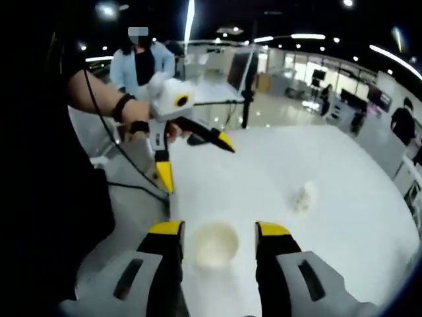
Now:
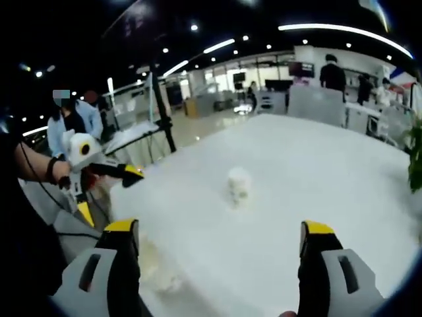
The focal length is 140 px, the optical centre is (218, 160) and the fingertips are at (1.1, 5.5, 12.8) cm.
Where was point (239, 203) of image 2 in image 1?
[299, 213]
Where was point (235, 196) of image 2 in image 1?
[298, 205]
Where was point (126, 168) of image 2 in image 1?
[219, 136]
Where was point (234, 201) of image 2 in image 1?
[295, 208]
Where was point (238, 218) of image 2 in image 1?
[293, 226]
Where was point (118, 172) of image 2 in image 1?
[208, 136]
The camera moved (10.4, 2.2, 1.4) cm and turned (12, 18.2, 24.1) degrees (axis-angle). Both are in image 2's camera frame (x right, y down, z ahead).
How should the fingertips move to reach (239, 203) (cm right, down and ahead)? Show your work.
Same point in image 1: (299, 213)
Lens distortion: too large to triangulate
Depth: about 29.9 cm
Right of the camera: about 4.8 cm
Down from the camera: about 9.4 cm
Offset = (right, down, depth) - fingertips = (4.8, 9.4, 29.9) - (1.1, 5.5, 12.8) = (3.7, 3.9, 17.1) cm
Would the fingertips close on that exact spot? no
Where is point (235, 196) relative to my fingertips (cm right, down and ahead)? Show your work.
Same point in image 1: (298, 205)
Lens distortion: too large to triangulate
Depth: about 29.5 cm
Right of the camera: about 3.7 cm
Down from the camera: about 7.7 cm
Offset = (right, down, depth) - fingertips = (3.7, 7.7, 29.5) - (1.1, 5.5, 12.8) = (2.6, 2.2, 16.7) cm
Would the fingertips close on that exact spot? no
